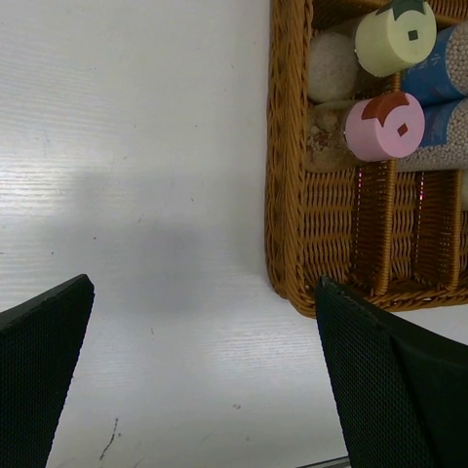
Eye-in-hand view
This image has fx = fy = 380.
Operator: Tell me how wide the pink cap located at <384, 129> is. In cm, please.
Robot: Looks like 5.6 cm.
